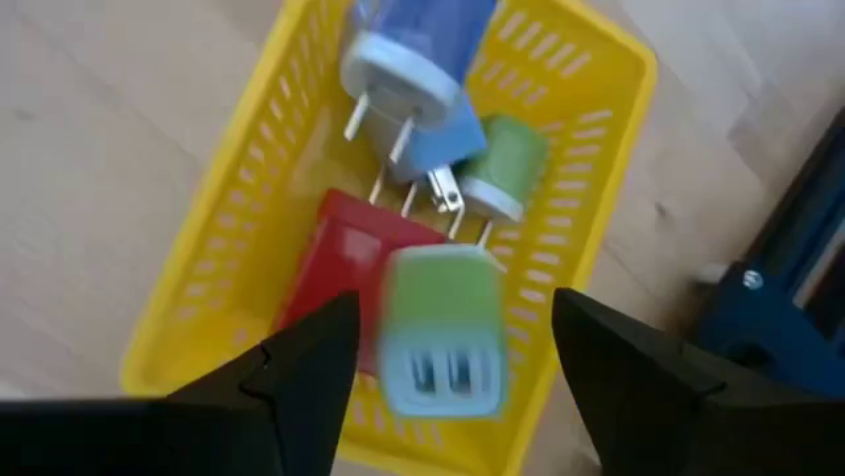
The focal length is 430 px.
In distance from the camera, the green charger @ x=448, y=333 compared with the yellow tray @ x=588, y=79 is closer.
In the photo, the yellow tray @ x=588, y=79 appears, relative to the green charger @ x=448, y=333, more to the right.
In this shot, the vertical image direction of the green charger @ x=448, y=333 with respect to the yellow tray @ x=588, y=79 is down.
